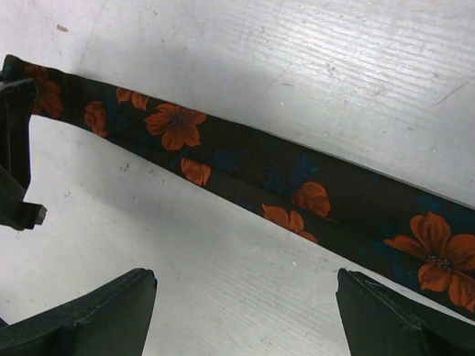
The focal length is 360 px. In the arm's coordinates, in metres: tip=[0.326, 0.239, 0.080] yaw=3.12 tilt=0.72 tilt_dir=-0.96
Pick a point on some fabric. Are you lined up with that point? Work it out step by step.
Fabric: pixel (473, 261)
Spot straight below the gripper: (297, 216)
Error right in the image ~ 0.089 m
Error up in the image ~ -0.008 m
Image right, in the arm's axes = (cos(yaw), sin(yaw)) = (cos(3.12), sin(3.12)) = (-1.000, 0.022)
Image up, in the arm's axes = (-sin(yaw), cos(yaw)) = (-0.022, -1.000)
Move = error right * image right + error up * image up = 0.089 * (-1.000, 0.022) + (-0.008) * (-0.022, -1.000) = (-0.089, 0.010) m
Target = tip + move = (0.326, 0.239) + (-0.089, 0.010) = (0.237, 0.249) m
Distance to move = sqrt((-0.089)**2 + 0.010**2) = 0.090 m
Lined up (within 0.02 m)? 0.090 >= 0.02, so no
